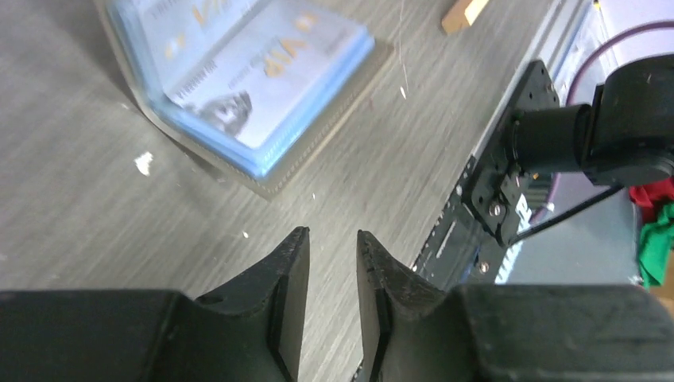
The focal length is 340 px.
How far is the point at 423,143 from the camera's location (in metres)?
0.278

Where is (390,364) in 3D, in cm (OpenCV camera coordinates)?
(1.0, 3.2, 6.3)

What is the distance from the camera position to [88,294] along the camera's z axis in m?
0.034

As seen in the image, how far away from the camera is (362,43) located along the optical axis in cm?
17.1

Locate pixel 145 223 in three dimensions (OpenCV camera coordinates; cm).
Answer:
(-9.2, 1.4, 16.4)

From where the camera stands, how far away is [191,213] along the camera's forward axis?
0.577ft

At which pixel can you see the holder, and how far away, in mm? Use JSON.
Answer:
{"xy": [254, 72], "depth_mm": 163}

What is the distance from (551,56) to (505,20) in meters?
0.103

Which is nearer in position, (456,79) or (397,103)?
(397,103)

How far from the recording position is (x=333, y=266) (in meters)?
0.229

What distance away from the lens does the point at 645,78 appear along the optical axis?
245 mm

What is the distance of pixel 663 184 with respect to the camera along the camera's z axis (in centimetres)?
56.1

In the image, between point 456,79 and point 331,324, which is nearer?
point 331,324

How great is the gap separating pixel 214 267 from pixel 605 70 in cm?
60.0

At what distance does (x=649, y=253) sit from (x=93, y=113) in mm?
824

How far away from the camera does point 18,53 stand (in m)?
0.136

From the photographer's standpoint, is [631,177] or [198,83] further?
[631,177]

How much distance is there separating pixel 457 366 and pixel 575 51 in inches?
21.10
